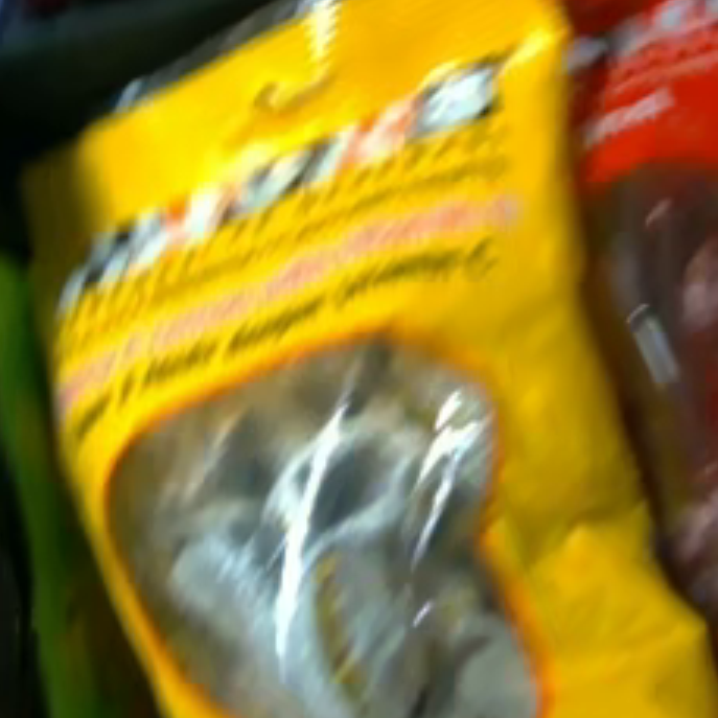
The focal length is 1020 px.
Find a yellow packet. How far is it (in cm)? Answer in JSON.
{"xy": [418, 638], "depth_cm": 13.8}
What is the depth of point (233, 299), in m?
0.161
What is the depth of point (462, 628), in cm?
13.8
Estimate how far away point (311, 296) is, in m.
0.156
